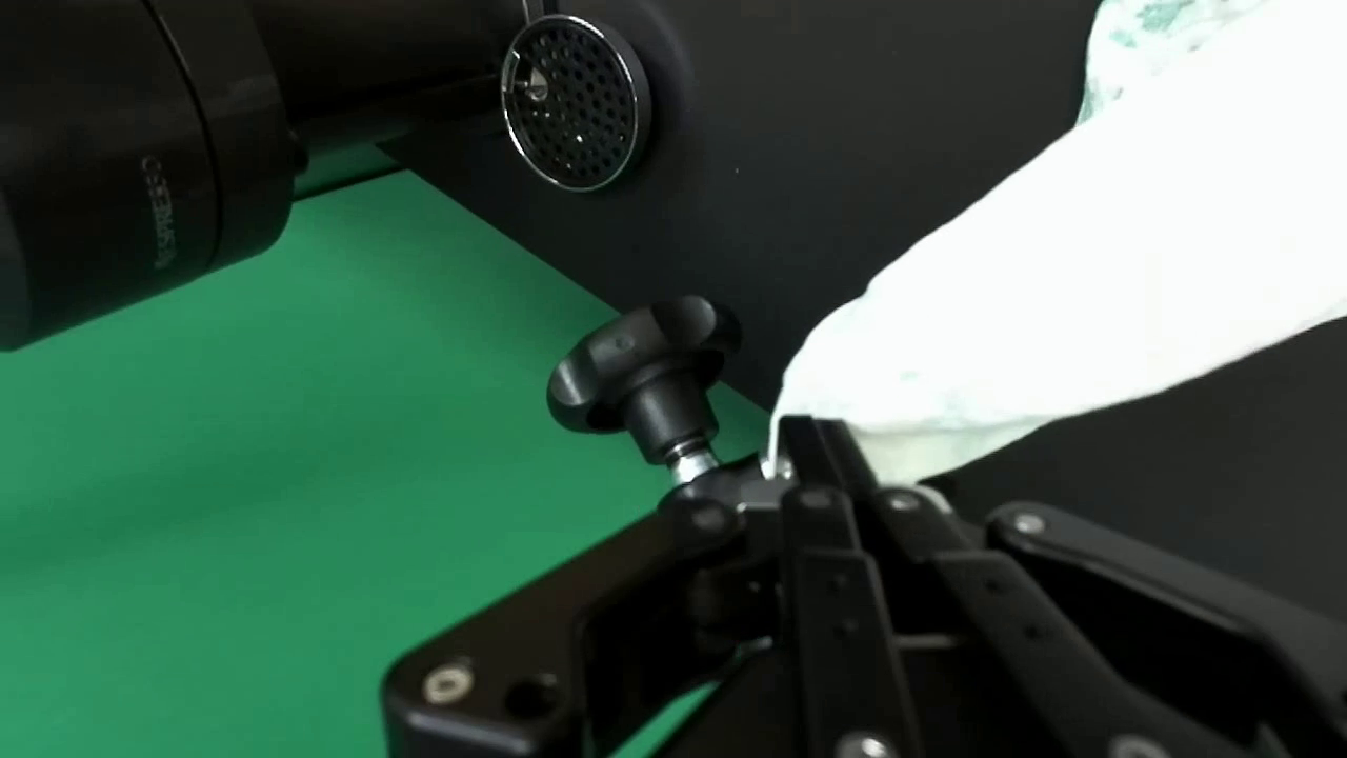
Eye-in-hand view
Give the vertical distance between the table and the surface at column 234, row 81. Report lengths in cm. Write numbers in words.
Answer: Twenty-one centimetres.
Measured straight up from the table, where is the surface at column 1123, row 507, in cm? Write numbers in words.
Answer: Zero centimetres.
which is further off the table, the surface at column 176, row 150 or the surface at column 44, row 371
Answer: The surface at column 176, row 150.
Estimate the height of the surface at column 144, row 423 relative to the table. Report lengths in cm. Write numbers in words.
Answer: Seventeen centimetres.
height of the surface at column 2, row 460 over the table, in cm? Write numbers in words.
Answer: Twenty-four centimetres.
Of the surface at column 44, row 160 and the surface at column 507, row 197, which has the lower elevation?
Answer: The surface at column 507, row 197.
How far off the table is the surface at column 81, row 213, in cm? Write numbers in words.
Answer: Twenty-seven centimetres.
